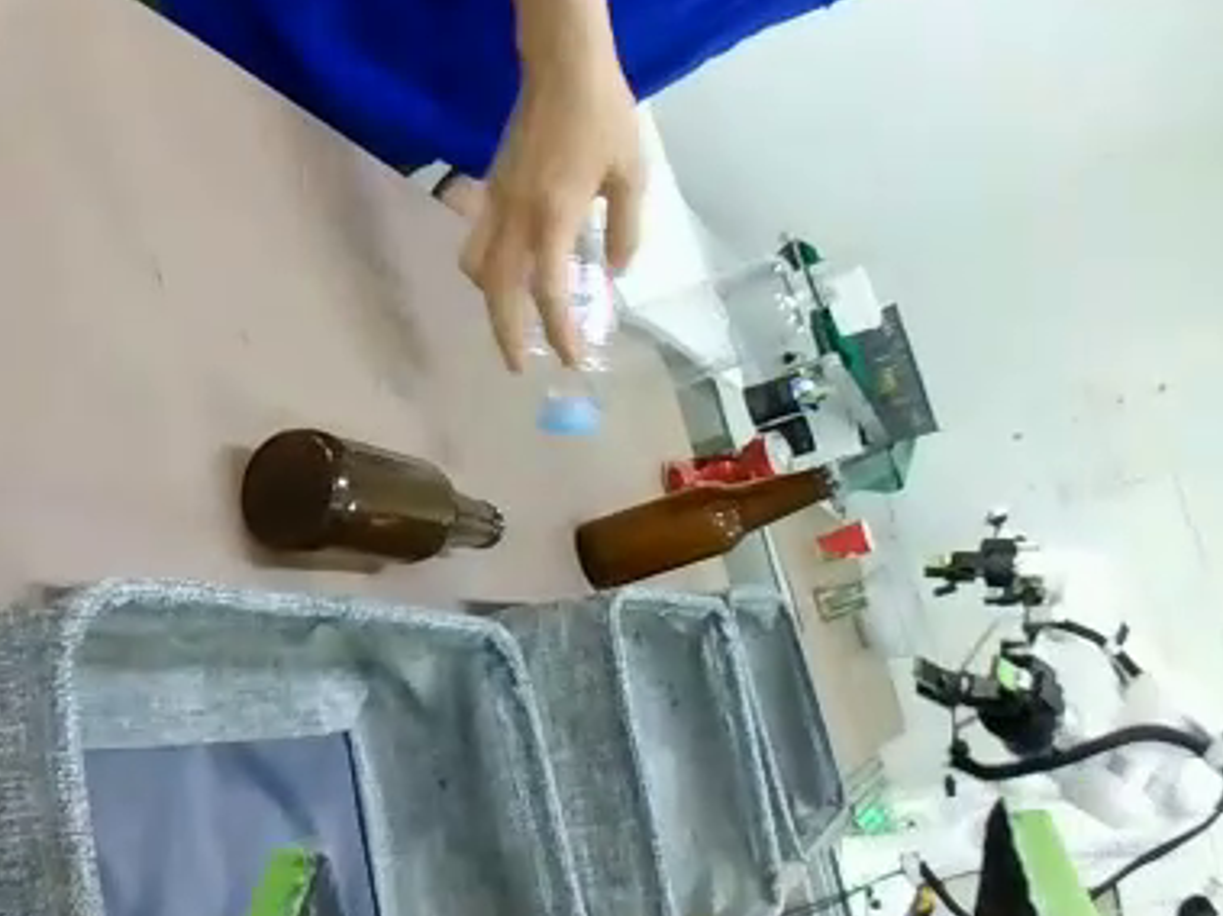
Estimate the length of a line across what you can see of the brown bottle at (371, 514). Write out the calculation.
True size ≈ 4.8 cm
Edges: (368, 554), (377, 451)
Apparent size = √((377 − 368)² + (554 − 451)²) = 103 px
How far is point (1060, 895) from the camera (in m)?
0.11
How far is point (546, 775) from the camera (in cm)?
50.1
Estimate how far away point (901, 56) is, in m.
2.63
